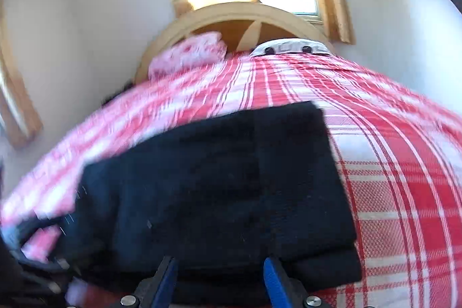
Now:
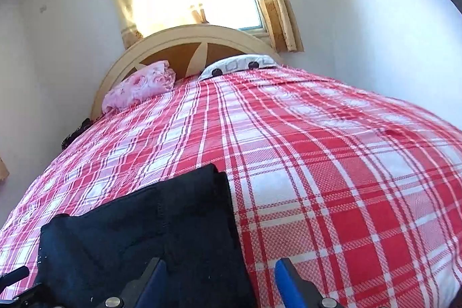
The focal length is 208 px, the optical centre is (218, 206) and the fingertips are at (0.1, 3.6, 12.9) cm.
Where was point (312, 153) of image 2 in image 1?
[385, 128]
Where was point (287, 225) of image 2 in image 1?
[373, 183]
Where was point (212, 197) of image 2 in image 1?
[315, 130]
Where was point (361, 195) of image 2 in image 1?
[430, 173]
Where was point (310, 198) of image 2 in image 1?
[390, 164]
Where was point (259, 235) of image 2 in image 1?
[349, 187]
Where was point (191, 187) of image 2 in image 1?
[291, 114]
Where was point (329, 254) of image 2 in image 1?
[408, 217]
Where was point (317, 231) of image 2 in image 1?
[398, 194]
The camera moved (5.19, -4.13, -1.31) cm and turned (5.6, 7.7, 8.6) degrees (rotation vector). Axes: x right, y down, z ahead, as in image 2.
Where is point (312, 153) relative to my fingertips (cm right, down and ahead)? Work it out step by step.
Same point in image 1: (385, 128)
Lens distortion: too large to triangulate
Depth: about 23.0 cm
Right of the camera: about 11.5 cm
Down from the camera: about -6.4 cm
Offset = (right, down, depth) - fingertips = (11.5, -6.4, 23.0) - (0.1, 3.6, 12.9) = (11.4, -10.0, 10.1) cm
Between the fingers? no
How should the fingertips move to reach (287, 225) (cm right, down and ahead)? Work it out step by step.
Same point in image 1: (373, 183)
Lens distortion: too large to triangulate
Depth: about 17.9 cm
Right of the camera: about 6.2 cm
Down from the camera: about 1.8 cm
Offset = (right, down, depth) - fingertips = (6.2, 1.8, 17.9) - (0.1, 3.6, 12.9) = (6.1, -1.8, 5.0) cm
Between the fingers? no
